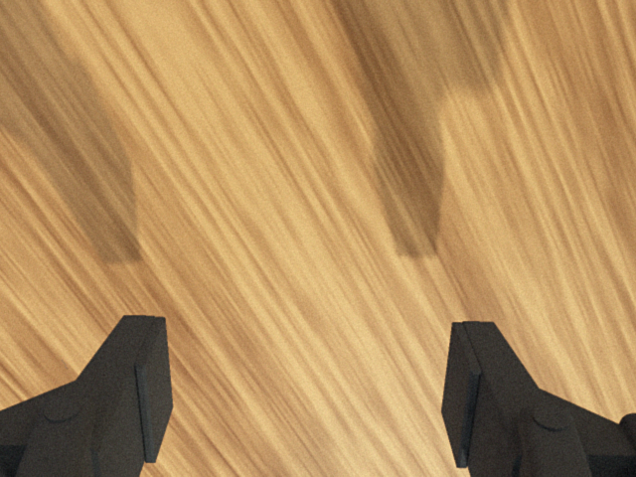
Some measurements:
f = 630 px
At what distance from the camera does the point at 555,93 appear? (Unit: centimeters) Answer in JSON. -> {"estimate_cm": 11.5}
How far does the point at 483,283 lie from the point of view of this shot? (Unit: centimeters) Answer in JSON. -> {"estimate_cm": 13.0}
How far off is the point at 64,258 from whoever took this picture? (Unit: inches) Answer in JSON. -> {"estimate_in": 4.9}
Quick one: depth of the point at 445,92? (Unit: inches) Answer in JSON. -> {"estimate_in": 4.5}
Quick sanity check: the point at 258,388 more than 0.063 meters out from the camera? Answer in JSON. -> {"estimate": true}
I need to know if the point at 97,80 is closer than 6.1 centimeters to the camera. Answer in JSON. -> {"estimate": false}
